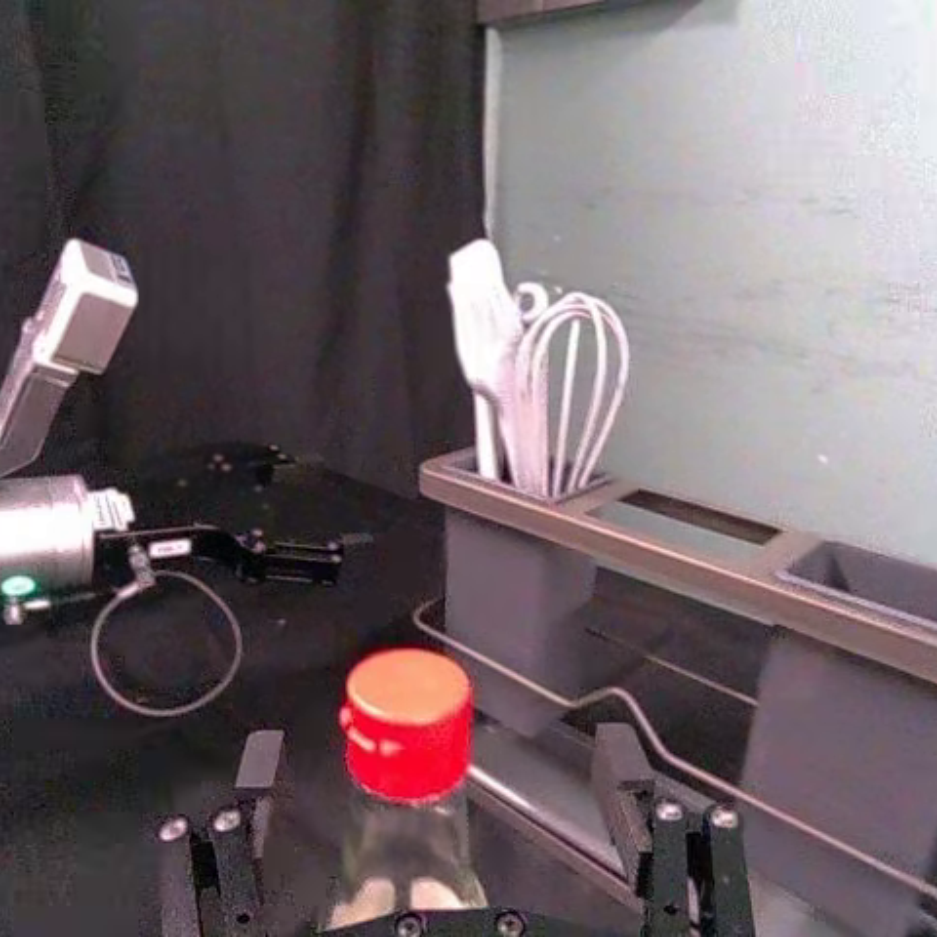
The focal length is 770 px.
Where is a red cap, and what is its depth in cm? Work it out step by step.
Position in the image: (408, 711)
Edge pixels: (406, 649), (406, 799)
Apparent size = 799 − 649 = 150 px
Real size ≈ 3.4 cm
Depth = focal length × real size / apparent size = 770 × 3.4 / 150 = 17.5 cm
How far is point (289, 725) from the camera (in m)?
0.429
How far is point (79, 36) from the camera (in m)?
0.708
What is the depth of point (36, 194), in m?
0.713
